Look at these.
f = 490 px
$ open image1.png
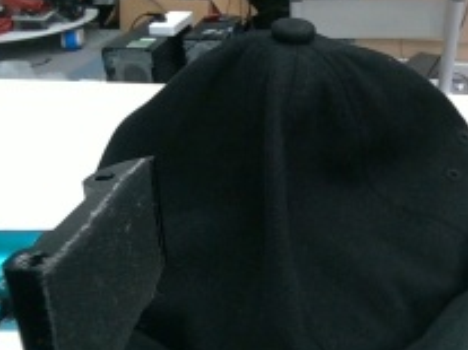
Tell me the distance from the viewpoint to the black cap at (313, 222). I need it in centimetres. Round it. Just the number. 17
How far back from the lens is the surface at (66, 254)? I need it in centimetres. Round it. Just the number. 7
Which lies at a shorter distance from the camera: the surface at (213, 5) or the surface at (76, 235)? surface at (76, 235)
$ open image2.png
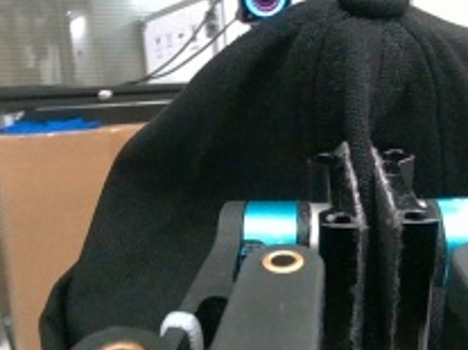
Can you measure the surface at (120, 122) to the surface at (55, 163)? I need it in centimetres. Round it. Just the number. 38
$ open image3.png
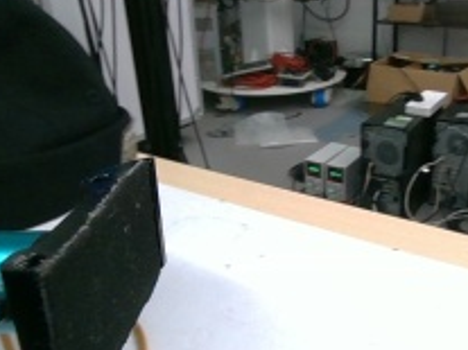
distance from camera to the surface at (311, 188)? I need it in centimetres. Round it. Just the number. 189
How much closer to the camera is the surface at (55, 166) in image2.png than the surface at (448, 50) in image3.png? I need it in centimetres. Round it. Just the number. 141
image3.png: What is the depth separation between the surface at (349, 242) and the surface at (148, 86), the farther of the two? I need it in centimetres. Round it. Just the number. 104
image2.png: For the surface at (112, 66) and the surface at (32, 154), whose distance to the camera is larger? surface at (112, 66)
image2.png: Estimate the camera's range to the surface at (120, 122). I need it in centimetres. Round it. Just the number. 194
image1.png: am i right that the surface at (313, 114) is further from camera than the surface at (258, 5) No
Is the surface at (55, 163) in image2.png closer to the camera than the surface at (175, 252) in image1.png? No
